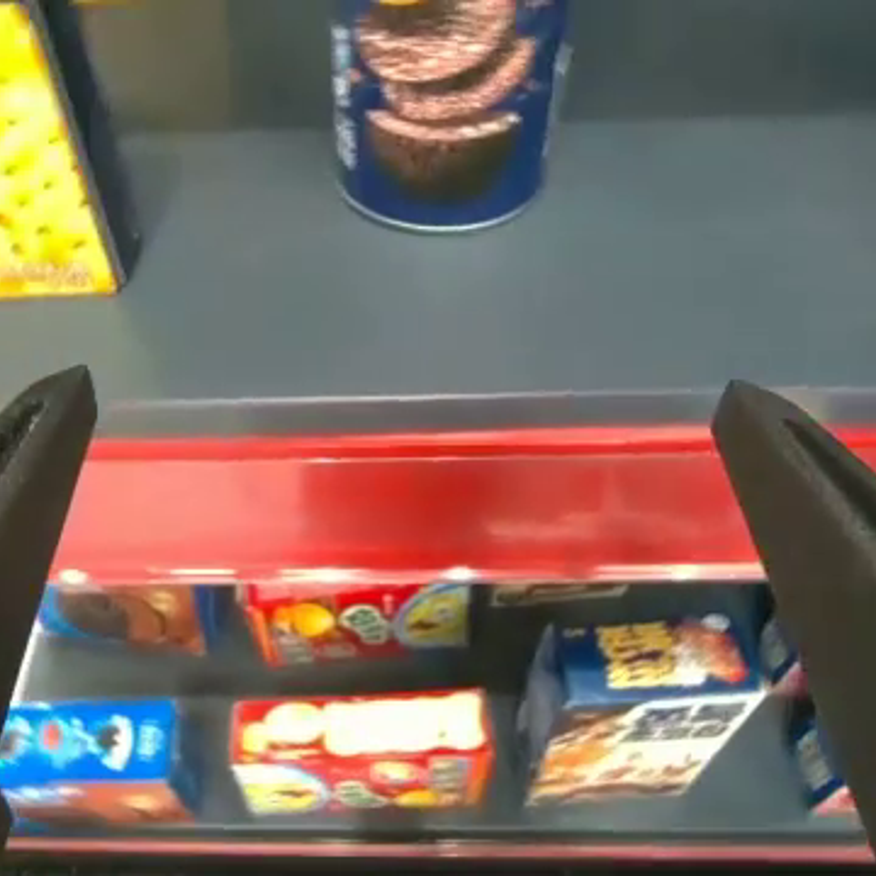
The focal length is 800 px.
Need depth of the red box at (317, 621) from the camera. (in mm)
Around 519 mm.
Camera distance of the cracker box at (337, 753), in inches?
The depth is 17.2 in.
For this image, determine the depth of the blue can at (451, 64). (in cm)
About 18.6 cm from the camera.
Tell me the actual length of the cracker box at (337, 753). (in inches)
My estimate is 5.7 in.
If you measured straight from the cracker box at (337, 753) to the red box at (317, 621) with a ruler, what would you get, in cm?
Just about 10.0 cm.
